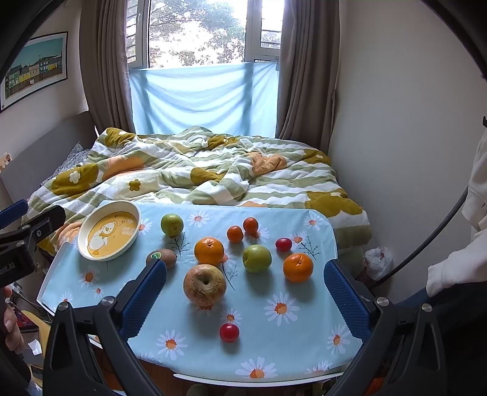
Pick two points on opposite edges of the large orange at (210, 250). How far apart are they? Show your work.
Physical span ≈ 5.8 cm
Opposite edges: (194, 248), (224, 253)
Span in pixels = √((224 − 194)² + (253 − 248)²) = 30 px
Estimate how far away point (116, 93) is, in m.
1.056
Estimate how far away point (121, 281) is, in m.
0.306
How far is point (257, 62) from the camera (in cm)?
114.8
